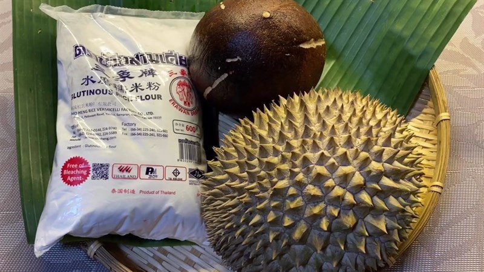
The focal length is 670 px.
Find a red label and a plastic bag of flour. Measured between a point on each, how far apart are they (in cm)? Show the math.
Red label: at (75, 171), depth: about 63.5 cm
Plastic bag of flour: at (123, 127), depth: about 64.8 cm
Offset across the image: about 6.0 cm
Depth offset = 64.8 - 63.5 = 1.3 cm
Total distance = sqrt(offset across the image^2 + depth offset^2) = sqrt(6.0^2 + 1.3^2) = 6.1 cm
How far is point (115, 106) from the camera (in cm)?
65.5
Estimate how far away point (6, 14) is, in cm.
80.1
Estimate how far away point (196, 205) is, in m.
0.653
